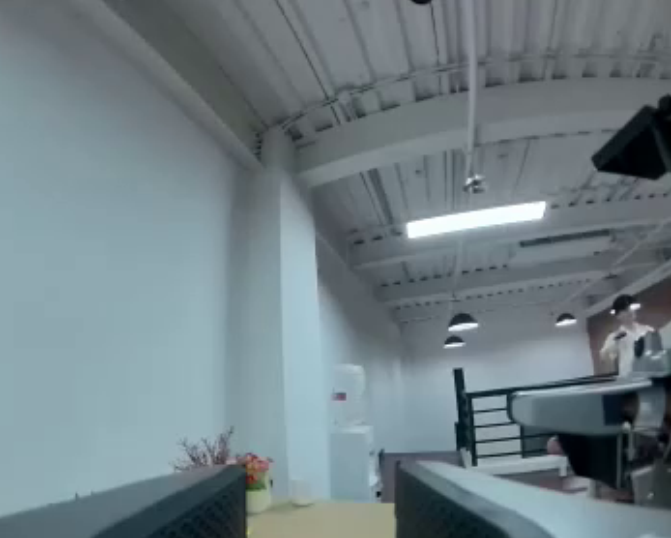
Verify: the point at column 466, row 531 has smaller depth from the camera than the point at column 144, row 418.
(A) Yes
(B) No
A
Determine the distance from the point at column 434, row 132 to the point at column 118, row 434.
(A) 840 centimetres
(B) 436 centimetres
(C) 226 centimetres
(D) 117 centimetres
C
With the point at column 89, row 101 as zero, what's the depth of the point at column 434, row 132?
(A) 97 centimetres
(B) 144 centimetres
A
